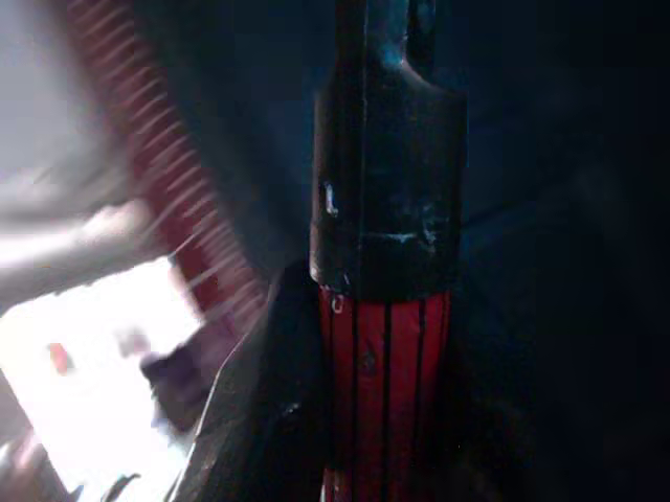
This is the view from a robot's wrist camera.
- Compute the depth of point (314, 355) in camera coordinates. Answer in a sentence.
- Looking through the camera, point (314, 355) is about 6.2 cm away.
- Compute the depth of point (430, 159) in camera coordinates. Answer in a sentence.
- Looking through the camera, point (430, 159) is about 5.7 cm away.
- Compute the depth of point (401, 418) in camera coordinates. Answer in a sentence.
- Looking through the camera, point (401, 418) is about 6.5 cm away.
- Compute the depth of point (332, 350) in camera coordinates. Answer in a sentence.
- Looking through the camera, point (332, 350) is about 6.5 cm away.
